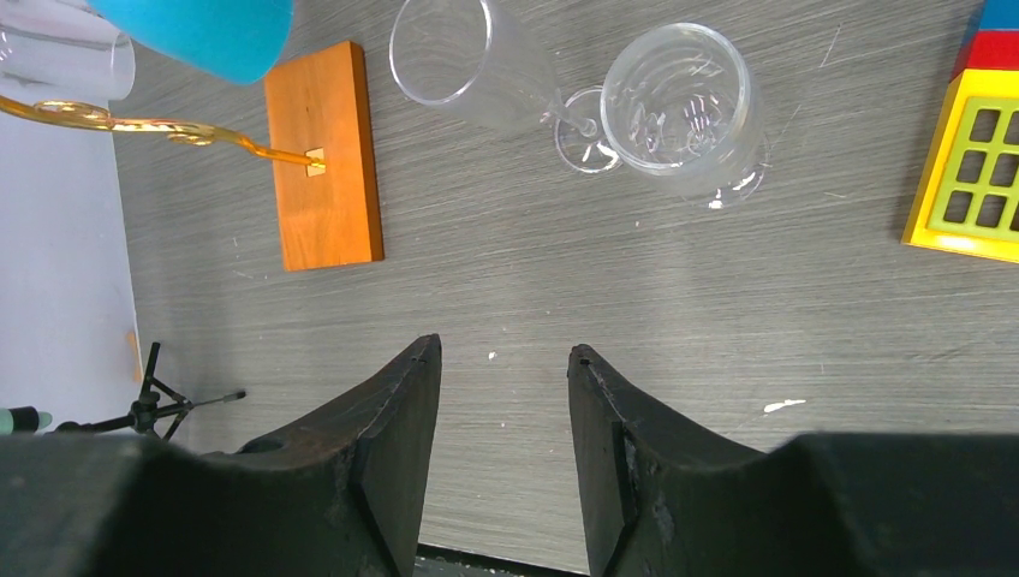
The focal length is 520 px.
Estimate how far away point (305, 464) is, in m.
0.054
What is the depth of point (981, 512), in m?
0.032
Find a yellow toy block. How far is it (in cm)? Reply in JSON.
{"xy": [964, 219], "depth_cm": 28.2}
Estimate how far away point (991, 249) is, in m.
0.277
